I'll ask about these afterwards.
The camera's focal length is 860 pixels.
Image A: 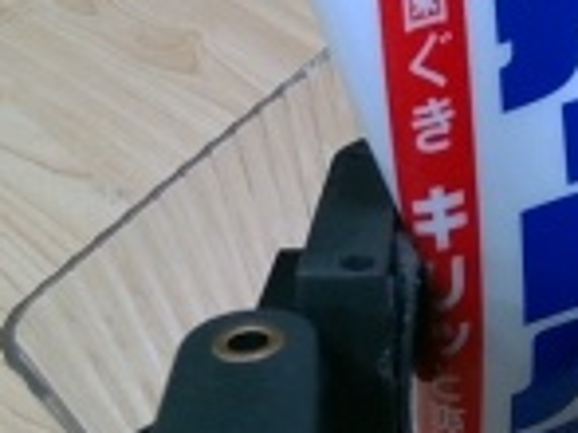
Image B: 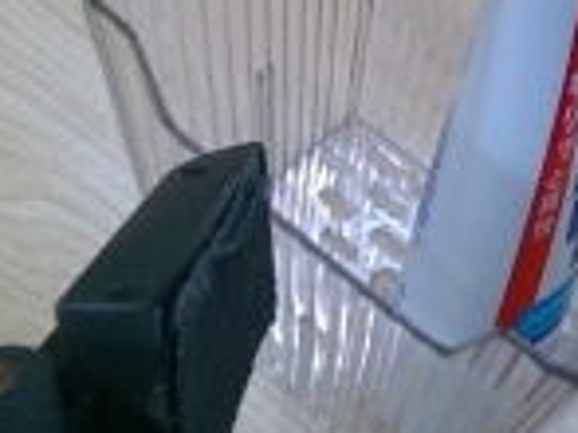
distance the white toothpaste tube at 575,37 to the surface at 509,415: 0.06 m
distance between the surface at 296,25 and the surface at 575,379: 0.12 m
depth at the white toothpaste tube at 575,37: 0.13 m
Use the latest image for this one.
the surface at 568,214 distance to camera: 0.15 m
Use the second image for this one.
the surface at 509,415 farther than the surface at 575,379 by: 0.02 m
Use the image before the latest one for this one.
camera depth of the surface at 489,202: 0.08 m
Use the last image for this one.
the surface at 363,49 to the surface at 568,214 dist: 0.11 m
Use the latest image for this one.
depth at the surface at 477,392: 0.14 m
